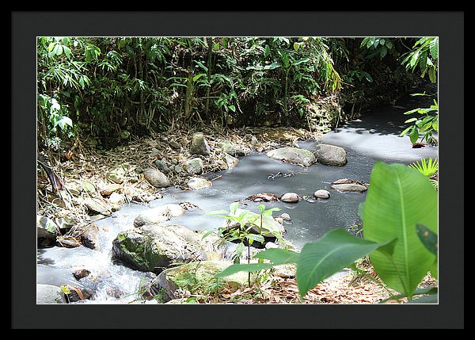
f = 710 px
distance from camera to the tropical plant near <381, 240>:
282 cm
